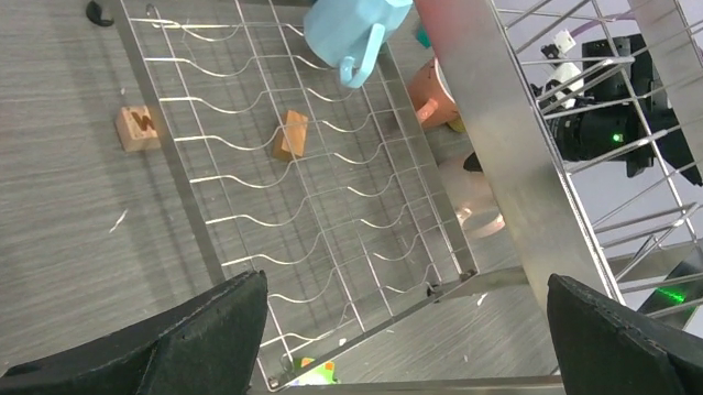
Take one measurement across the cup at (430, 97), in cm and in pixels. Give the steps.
Actual size ≈ 7.4 cm
Edges: (419, 70), (442, 124)
Apparent size = √((442 − 419)² + (124 − 70)²) = 59 px
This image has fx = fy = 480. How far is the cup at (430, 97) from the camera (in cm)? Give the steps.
Distance = focal length × actual size / apparent size = 480 × 7.4 / 59 = 60.2 cm
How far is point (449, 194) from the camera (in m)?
0.642
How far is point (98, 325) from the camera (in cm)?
37.4
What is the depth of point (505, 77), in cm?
16.9
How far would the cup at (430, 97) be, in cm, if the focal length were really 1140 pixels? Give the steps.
Distance = focal length × actual size / apparent size = 1140 × 7.4 / 59 = 143.0 cm
